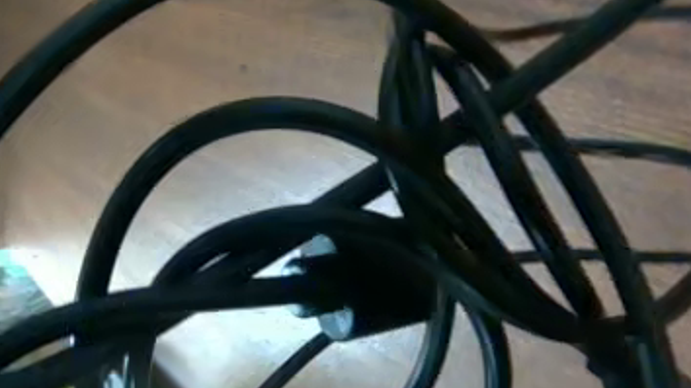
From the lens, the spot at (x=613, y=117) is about 9 inches away.
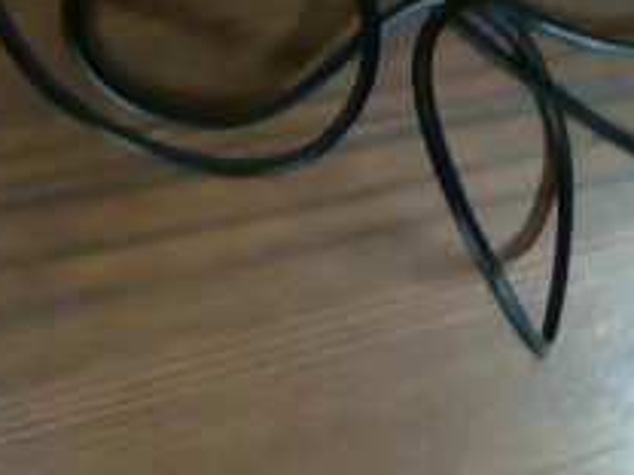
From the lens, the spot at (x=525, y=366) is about 9 inches away.
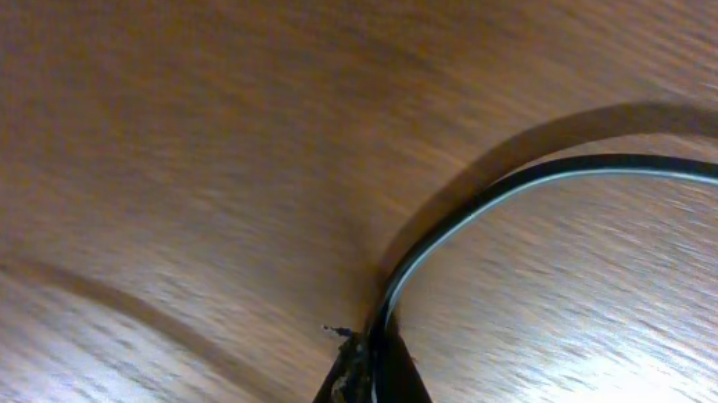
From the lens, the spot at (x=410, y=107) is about 3 inches away.
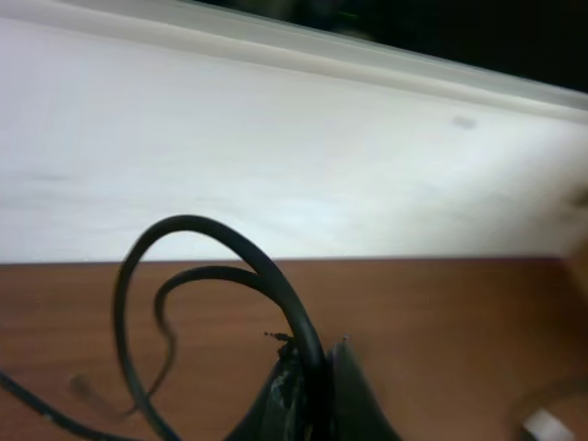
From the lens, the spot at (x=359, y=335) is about 26 inches away.
